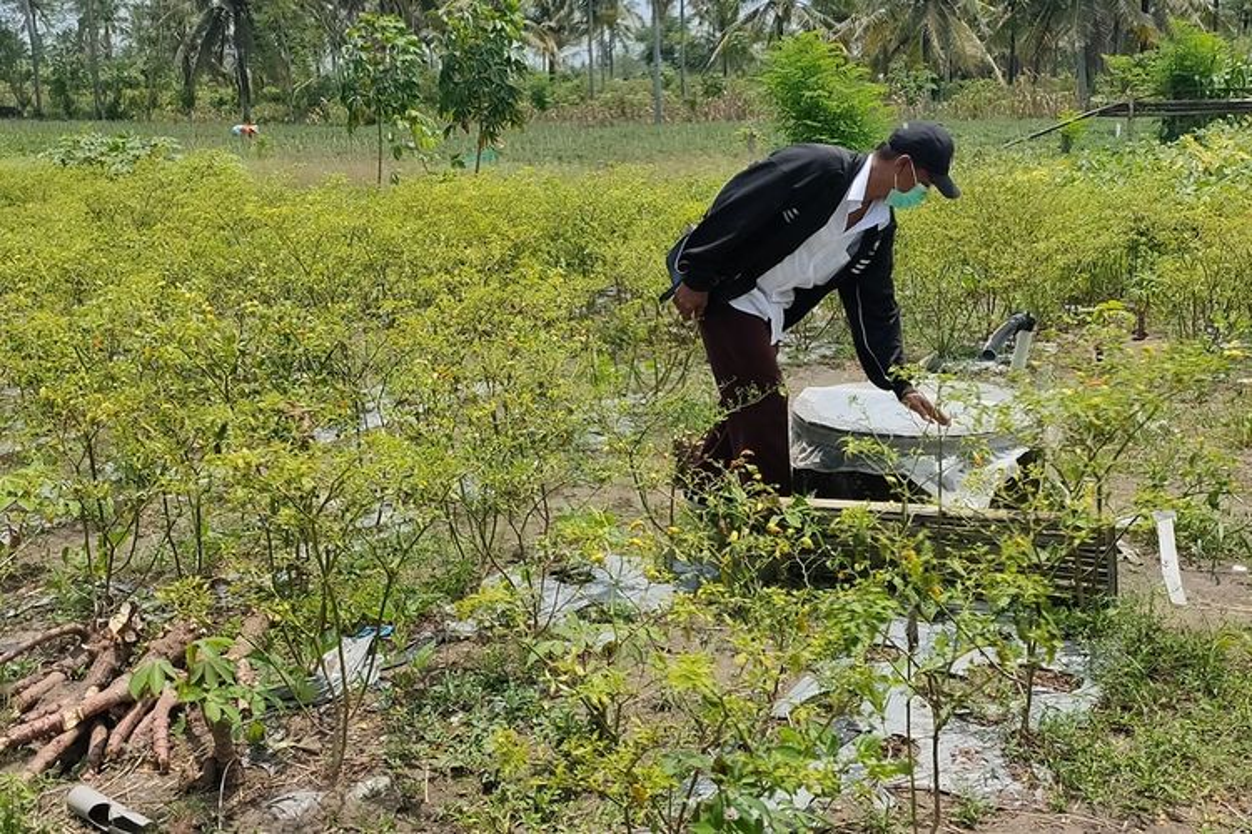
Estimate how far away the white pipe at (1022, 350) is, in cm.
543.0
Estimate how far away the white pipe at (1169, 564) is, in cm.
368.3
